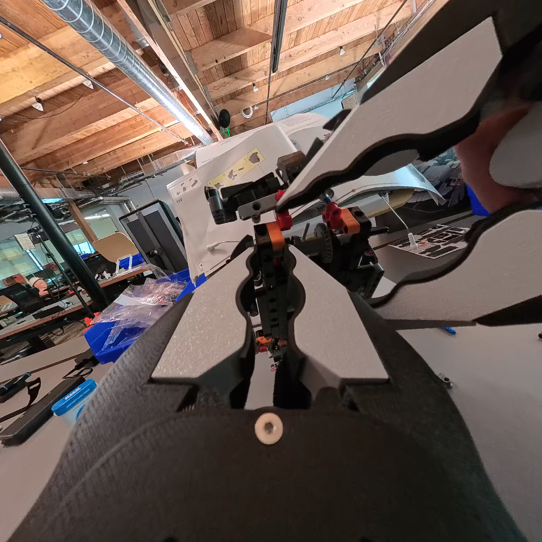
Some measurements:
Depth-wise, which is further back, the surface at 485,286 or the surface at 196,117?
the surface at 196,117
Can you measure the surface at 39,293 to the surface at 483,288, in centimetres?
approx. 658.0 centimeters
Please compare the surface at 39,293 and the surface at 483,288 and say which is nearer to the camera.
the surface at 483,288
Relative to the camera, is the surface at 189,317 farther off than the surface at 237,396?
no
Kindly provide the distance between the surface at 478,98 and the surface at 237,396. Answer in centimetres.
approx. 34.5 centimeters
